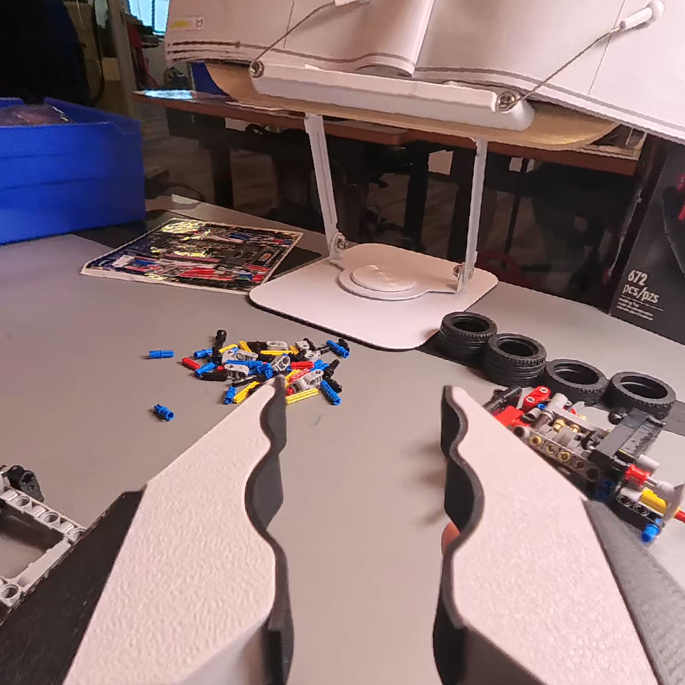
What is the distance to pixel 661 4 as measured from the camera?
0.326m

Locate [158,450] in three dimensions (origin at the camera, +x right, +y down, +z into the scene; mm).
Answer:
(-100, 62, 279)

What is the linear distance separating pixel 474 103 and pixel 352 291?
0.182 metres

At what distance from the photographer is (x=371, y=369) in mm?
370

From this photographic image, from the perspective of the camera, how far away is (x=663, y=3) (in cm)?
32.6

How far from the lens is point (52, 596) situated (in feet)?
0.230

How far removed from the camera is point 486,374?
0.368m

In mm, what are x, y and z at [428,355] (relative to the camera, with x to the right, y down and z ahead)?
(67, 14, 395)

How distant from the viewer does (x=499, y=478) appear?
9.3 centimetres

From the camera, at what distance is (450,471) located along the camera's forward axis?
4.14 inches

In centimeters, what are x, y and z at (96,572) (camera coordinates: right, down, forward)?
(-3.7, 3.5, 7.4)

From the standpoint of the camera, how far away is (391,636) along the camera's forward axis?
0.183m

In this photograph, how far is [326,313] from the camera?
17.48 inches
